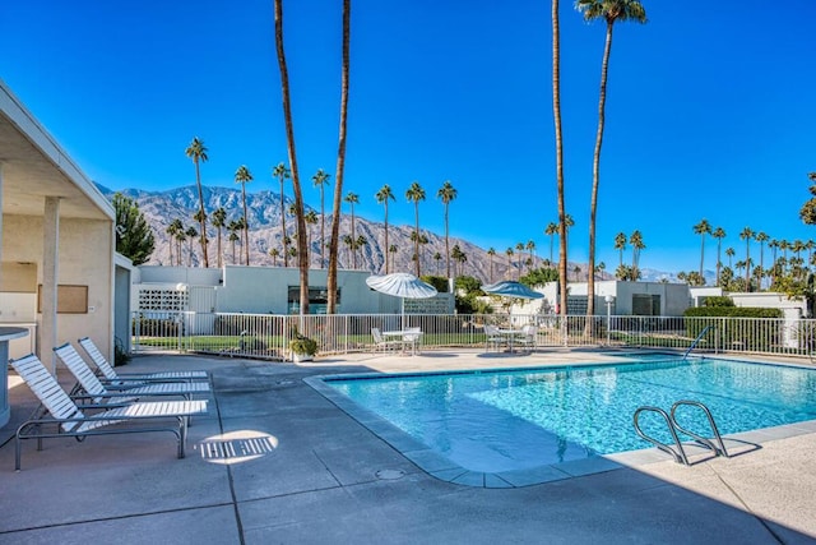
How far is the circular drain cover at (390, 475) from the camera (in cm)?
419.9
